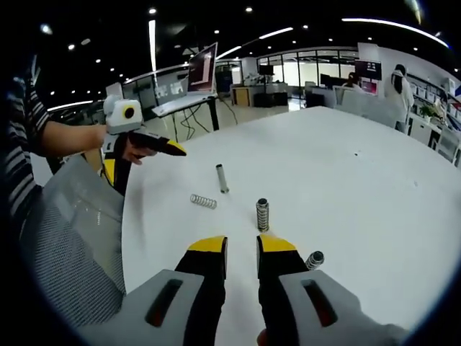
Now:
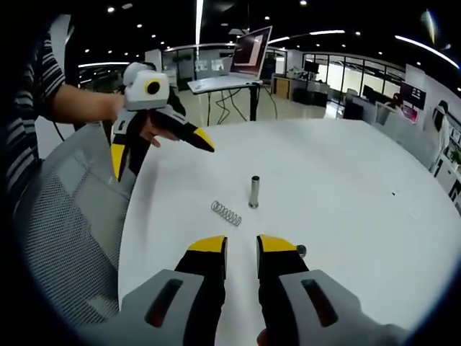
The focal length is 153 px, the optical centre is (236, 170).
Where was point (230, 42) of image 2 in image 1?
[185, 63]
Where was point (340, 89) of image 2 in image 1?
[298, 84]
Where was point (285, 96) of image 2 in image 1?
[246, 104]
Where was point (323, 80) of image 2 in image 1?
[280, 80]
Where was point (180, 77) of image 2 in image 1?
[143, 107]
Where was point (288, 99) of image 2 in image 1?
[249, 106]
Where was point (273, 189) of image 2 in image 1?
[239, 176]
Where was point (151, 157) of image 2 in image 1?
[134, 176]
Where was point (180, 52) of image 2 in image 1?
[139, 82]
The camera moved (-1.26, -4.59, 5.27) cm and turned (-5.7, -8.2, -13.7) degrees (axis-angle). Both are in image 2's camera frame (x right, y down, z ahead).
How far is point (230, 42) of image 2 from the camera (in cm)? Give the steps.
Same point in image 1: (185, 63)
Lens distortion: too large to triangulate
Depth by eye ≈ 409.2 cm
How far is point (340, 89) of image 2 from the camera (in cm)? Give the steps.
Same point in image 1: (298, 84)
Lens distortion: too large to triangulate
Depth by eye ≈ 393.3 cm
